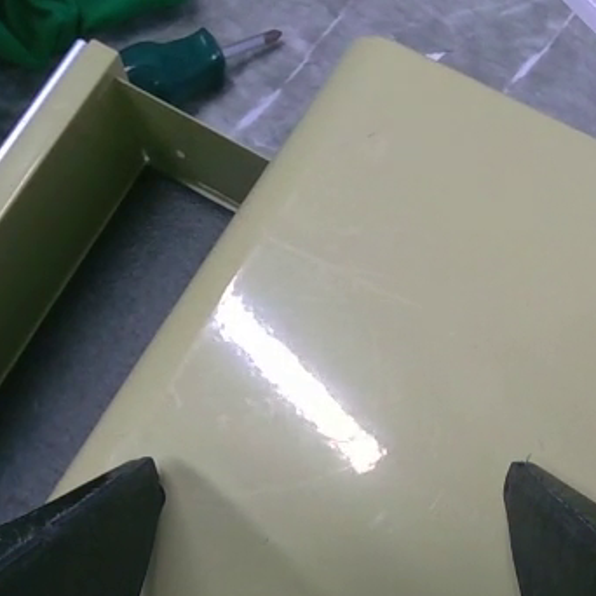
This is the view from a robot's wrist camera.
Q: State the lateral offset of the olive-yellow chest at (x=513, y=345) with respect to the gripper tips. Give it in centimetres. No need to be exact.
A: Right: 4 centimetres.
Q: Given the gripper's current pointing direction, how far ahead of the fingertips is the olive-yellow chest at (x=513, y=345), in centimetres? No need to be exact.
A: 3 centimetres.
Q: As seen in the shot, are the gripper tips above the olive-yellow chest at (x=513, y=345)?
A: No.
